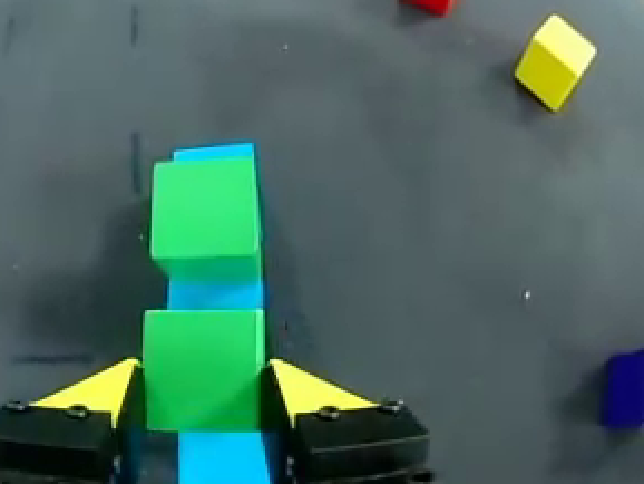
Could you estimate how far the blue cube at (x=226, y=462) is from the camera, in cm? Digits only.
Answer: 13.0
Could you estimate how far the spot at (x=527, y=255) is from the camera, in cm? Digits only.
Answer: 19.4
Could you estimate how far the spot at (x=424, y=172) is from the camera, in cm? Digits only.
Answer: 20.3
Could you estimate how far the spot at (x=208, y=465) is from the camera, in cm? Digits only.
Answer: 13.0
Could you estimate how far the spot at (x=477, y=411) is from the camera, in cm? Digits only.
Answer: 17.0
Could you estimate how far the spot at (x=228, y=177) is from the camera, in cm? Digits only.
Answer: 13.0
